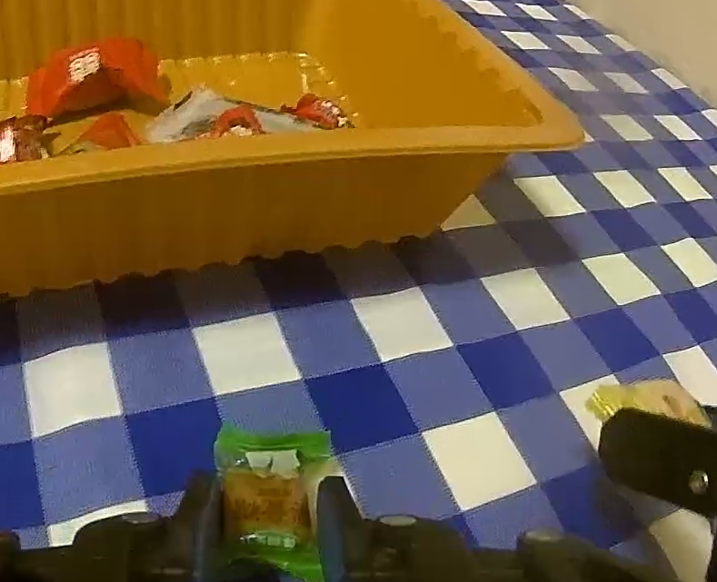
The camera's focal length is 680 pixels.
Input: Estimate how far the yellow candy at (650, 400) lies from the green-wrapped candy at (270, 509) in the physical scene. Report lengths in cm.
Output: 10 cm.
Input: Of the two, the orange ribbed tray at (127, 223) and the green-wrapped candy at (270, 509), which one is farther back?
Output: The orange ribbed tray.
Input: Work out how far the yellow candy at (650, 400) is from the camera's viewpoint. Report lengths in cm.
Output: 17 cm.
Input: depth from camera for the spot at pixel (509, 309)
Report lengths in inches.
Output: 10 in.
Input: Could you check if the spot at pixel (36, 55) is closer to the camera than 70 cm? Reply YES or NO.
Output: YES.
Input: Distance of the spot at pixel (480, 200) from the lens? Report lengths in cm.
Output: 30 cm.
